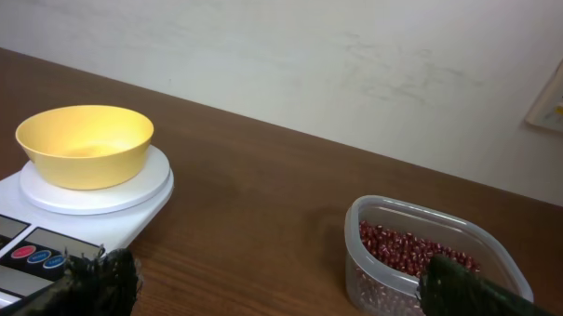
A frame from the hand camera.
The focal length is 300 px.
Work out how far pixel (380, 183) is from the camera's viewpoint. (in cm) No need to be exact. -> Seen from the camera, pixel (380, 183) lies at a depth of 52 cm.
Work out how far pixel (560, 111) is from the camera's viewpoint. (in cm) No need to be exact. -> Seen from the camera, pixel (560, 111) lies at a depth of 51 cm.
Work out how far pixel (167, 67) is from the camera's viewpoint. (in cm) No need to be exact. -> Seen from the camera, pixel (167, 67) lies at a depth of 63 cm.
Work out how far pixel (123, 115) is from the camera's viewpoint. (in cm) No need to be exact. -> Seen from the camera, pixel (123, 115) lies at a depth of 36 cm.
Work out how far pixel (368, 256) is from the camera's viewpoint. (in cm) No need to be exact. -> Seen from the camera, pixel (368, 256) lies at a depth of 25 cm.
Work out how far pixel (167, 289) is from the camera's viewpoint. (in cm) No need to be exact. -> Seen from the camera, pixel (167, 289) lies at a depth of 27 cm.
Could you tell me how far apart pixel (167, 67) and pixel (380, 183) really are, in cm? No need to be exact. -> The 3D distance between pixel (167, 67) and pixel (380, 183) comes to 48 cm.
